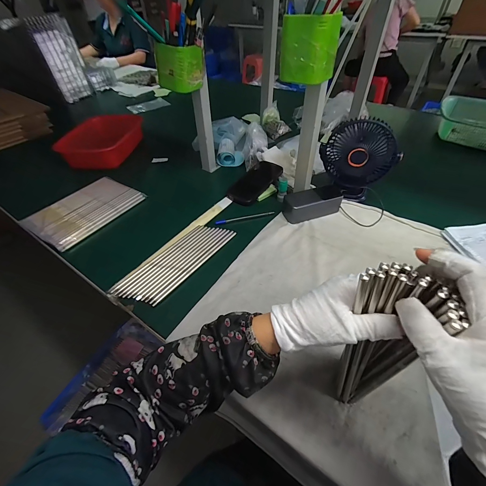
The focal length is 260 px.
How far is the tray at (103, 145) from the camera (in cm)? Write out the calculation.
Opposite edges: (53, 144), (140, 141)
Physical size: about 27.6 cm
Apparent size = sqrt((140 - 53)^2 + (144 - 141)^2) = 87 px
Depth = focal length * physical size / apparent size = 260 * 27.6 / 87 = 82.5 cm
